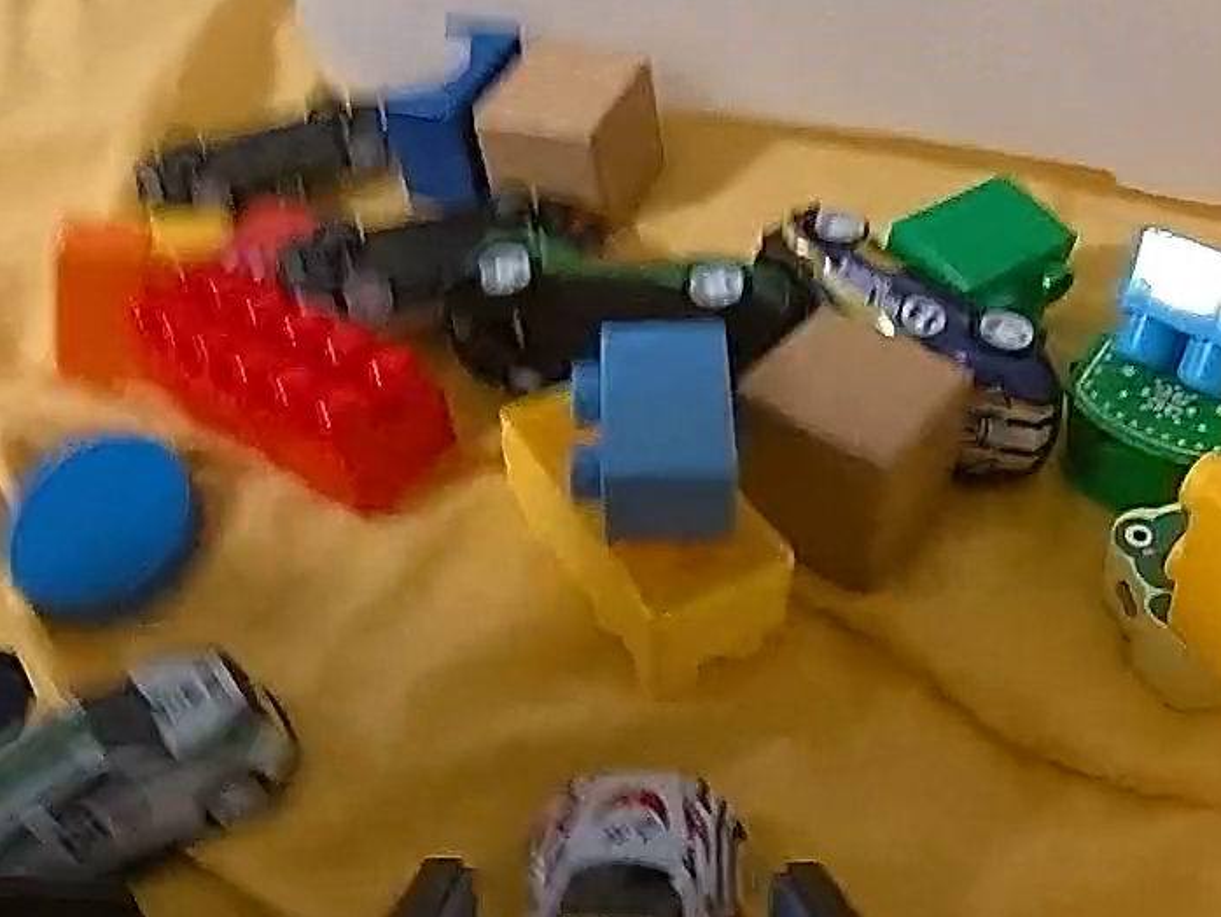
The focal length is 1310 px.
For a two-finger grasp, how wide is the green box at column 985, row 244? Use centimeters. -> Maybe 2.7 cm.
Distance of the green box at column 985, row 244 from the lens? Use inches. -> It's 8.4 in away.
